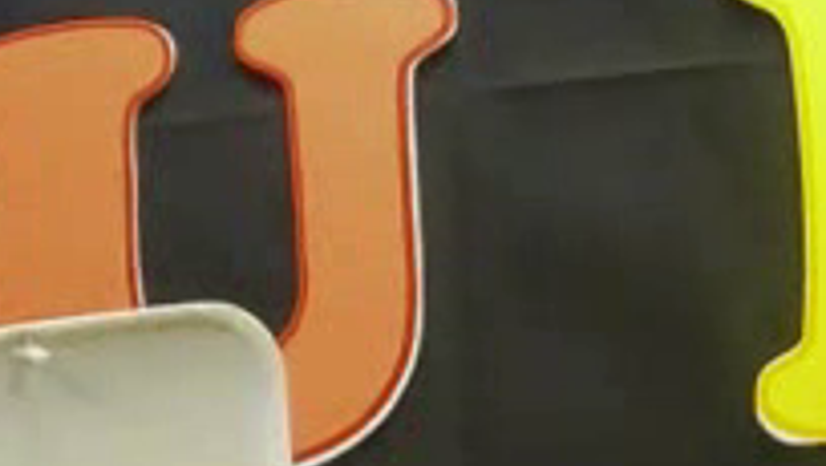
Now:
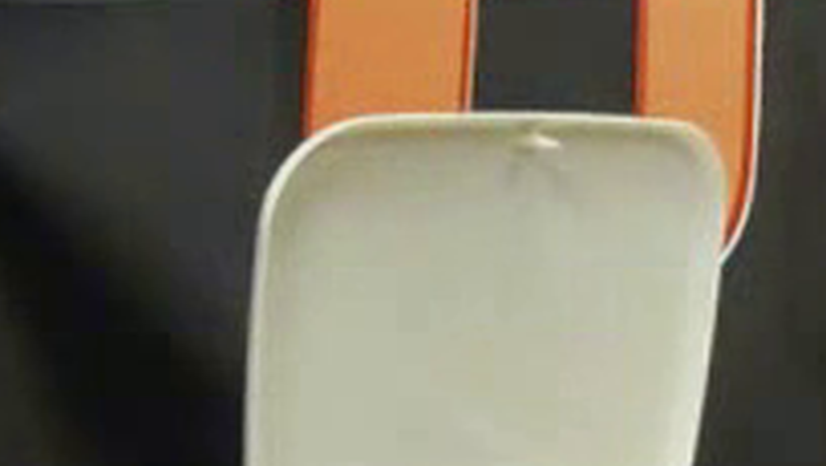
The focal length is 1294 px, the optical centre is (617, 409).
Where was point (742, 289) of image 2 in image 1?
[416, 426]
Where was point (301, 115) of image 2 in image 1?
out of view
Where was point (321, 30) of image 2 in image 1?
out of view
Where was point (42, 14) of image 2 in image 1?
out of view
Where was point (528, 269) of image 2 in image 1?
out of view
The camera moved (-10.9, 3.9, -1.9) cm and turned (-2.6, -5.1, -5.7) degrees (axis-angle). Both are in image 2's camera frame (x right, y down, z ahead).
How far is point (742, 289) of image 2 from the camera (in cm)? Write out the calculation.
Match in image 1: (416, 426)
Lens distortion: too large to triangulate
Depth ≈ 70.2 cm
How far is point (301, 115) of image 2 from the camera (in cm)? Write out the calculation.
Match in image 1: out of view, so can't triangulate
Depth ≈ 75.0 cm
